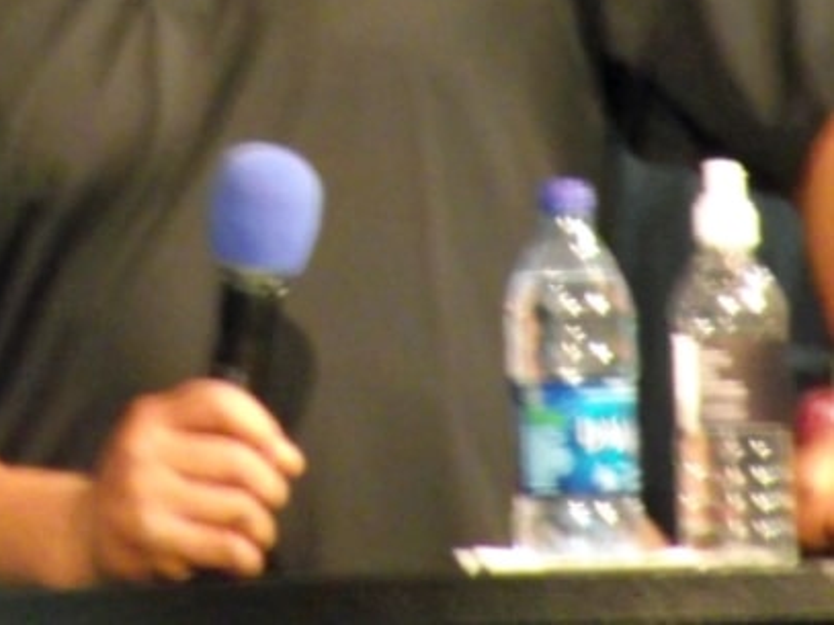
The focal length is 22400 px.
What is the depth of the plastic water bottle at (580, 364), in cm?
1211.2
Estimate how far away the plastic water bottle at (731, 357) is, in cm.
1214.9
